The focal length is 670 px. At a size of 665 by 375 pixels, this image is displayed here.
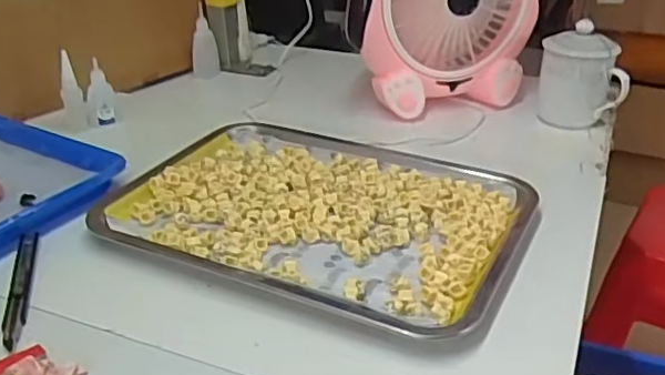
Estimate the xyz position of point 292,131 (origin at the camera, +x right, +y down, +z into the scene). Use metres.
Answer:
(-0.045, -0.061, 0.744)

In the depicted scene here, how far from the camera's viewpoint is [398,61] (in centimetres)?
82.5

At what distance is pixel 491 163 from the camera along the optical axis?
2.550ft

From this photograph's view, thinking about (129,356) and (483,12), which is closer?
(129,356)

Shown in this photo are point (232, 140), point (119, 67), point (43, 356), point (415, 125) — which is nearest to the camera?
point (43, 356)

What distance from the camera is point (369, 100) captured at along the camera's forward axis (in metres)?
0.886

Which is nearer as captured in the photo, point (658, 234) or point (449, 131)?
point (449, 131)

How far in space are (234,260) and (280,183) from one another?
117 mm

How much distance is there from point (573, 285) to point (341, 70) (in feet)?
1.664

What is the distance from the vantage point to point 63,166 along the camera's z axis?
0.691m

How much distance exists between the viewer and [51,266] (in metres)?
0.543

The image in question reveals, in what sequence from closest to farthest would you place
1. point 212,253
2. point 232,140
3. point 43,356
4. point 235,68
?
point 43,356
point 212,253
point 232,140
point 235,68

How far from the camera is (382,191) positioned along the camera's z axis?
63.4 cm

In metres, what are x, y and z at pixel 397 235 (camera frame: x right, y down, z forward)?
(0.055, 0.041, 0.570)

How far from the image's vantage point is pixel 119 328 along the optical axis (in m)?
0.485

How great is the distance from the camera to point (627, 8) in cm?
196.9

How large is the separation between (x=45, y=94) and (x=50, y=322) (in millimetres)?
452

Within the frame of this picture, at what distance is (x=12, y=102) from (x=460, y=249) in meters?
0.594

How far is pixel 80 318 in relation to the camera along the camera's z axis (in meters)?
0.496

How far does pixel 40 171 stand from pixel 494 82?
0.549 meters

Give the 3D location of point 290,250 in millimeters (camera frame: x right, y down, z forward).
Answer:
(-35, 53, 566)

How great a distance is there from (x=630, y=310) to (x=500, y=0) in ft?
1.879

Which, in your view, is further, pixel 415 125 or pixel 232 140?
pixel 415 125
